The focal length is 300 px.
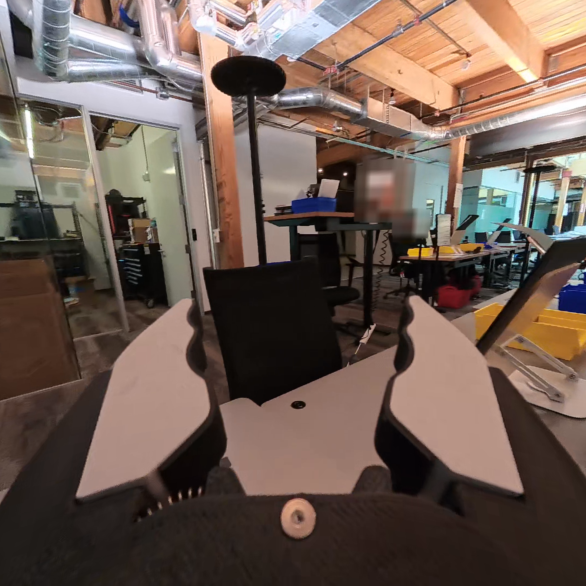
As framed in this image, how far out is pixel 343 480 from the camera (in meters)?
0.447

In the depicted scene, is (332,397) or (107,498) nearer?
(107,498)

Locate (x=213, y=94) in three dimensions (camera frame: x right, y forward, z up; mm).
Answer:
(-686, 2744, 1682)

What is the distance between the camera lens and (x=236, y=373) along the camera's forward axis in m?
0.803

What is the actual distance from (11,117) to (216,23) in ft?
12.426

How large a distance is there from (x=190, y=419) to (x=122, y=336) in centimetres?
395.0

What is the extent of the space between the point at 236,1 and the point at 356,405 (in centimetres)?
325.8

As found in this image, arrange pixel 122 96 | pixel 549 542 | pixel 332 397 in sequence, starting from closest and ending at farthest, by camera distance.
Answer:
pixel 549 542
pixel 332 397
pixel 122 96

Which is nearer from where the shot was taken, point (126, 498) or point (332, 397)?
point (126, 498)

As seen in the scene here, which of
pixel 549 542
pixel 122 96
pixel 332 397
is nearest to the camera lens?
pixel 549 542

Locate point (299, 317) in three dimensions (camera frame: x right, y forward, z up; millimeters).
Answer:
(23, 992, -95)

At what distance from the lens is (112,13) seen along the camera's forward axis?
3287mm

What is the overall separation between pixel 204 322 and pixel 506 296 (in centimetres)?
327.1

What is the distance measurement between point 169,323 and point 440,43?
217.83 inches

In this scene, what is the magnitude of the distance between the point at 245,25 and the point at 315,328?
2.965 meters

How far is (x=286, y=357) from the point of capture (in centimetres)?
92.3

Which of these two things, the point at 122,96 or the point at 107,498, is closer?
the point at 107,498

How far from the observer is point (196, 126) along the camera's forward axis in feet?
13.977

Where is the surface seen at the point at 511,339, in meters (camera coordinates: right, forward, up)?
(0.585, 0.769, -0.133)

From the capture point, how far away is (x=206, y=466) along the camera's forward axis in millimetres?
70

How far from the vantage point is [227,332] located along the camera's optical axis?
815 mm

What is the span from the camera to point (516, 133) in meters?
5.032

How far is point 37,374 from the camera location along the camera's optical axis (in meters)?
2.222
